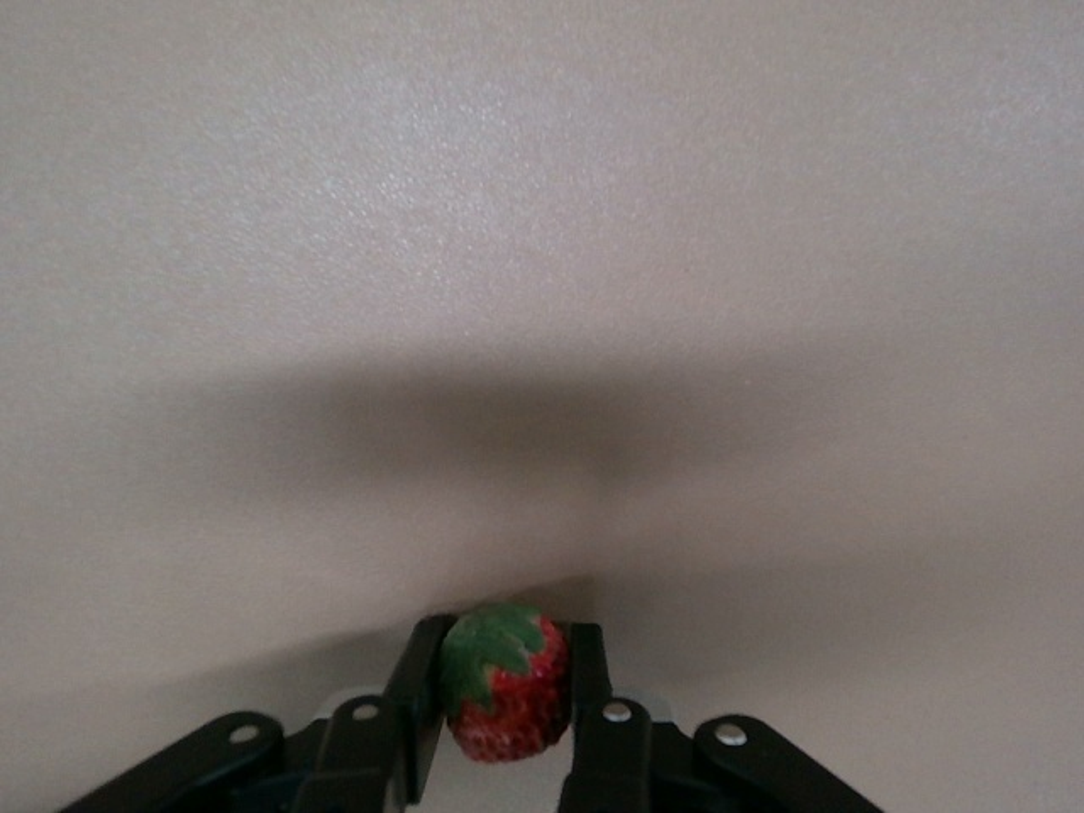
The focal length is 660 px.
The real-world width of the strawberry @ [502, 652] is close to 0.026 metres.
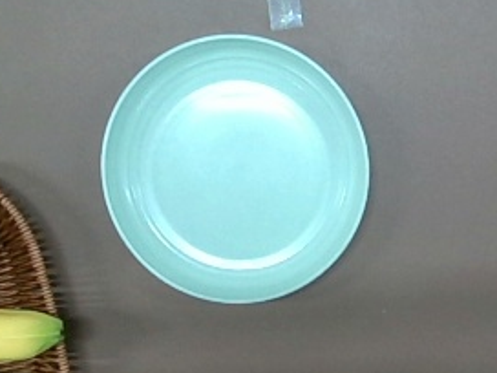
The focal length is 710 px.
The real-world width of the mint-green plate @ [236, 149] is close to 0.196 metres.
